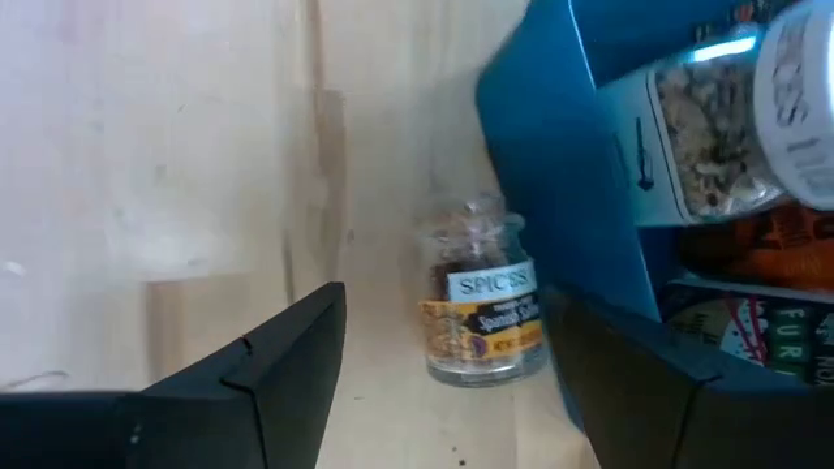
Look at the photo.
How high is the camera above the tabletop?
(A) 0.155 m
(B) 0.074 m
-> A
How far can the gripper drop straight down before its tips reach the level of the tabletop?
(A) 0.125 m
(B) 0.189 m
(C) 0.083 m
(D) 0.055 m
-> D
